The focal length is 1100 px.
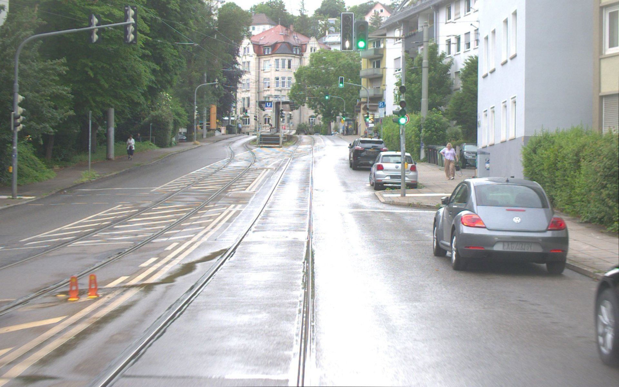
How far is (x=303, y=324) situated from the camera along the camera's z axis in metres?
11.2

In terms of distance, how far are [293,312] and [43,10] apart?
4342 centimetres

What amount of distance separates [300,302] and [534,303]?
2.88m

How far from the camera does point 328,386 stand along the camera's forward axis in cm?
797

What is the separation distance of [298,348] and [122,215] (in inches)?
811

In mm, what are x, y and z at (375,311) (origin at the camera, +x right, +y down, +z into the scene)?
(766, 1358, 12383)

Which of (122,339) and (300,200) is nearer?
(122,339)

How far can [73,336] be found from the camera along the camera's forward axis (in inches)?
406

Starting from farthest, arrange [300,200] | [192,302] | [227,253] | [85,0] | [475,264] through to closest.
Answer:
[85,0] → [300,200] → [227,253] → [475,264] → [192,302]

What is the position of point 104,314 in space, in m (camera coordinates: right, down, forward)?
(-2.20, 1.35, 12.03)

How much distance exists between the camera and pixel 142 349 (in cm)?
971

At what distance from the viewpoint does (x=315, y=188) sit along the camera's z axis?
4140 centimetres

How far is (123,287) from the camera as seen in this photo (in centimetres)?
1460

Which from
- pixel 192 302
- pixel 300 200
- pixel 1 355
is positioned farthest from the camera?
pixel 300 200

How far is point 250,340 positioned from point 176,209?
22271 millimetres

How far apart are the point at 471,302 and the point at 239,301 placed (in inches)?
111

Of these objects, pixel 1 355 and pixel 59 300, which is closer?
pixel 1 355

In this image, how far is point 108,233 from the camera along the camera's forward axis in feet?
79.5

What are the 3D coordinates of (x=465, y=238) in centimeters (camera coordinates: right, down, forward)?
(253, 78, 1771)

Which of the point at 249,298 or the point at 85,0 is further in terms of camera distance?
the point at 85,0

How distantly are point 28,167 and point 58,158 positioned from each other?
11.3 metres

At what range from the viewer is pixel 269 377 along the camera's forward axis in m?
8.27

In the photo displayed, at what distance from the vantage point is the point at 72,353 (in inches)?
368
